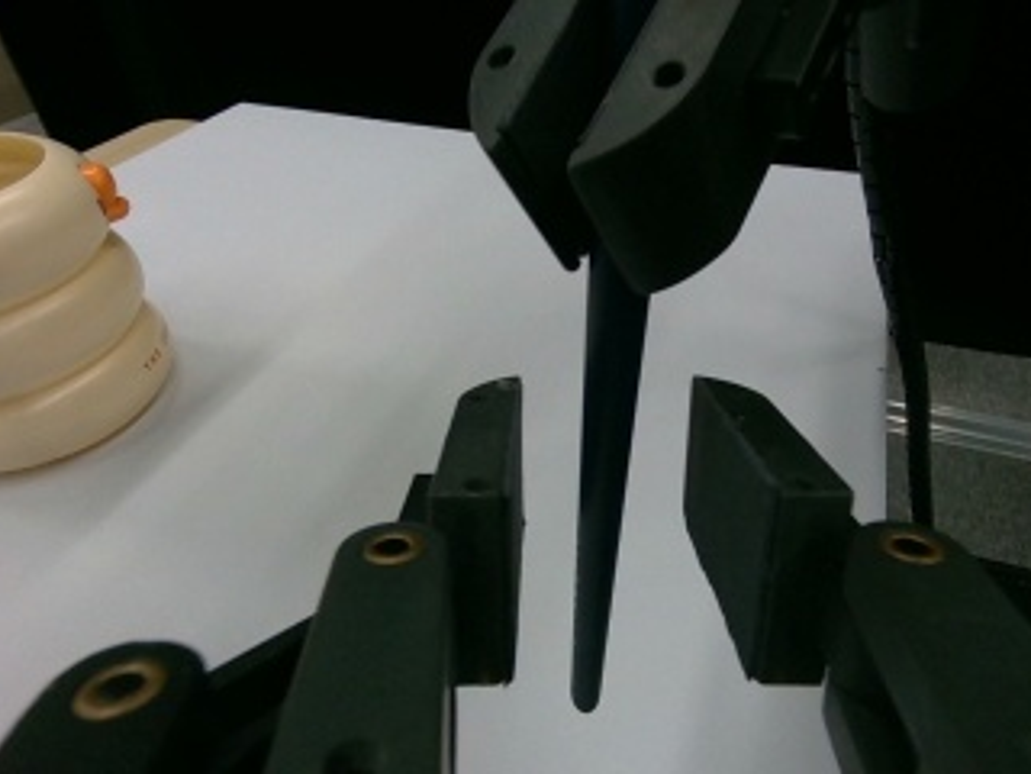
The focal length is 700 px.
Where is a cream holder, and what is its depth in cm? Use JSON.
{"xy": [17, 330], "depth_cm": 23.3}
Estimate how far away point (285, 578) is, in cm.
22.8
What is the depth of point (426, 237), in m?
0.41
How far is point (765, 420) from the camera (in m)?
0.09
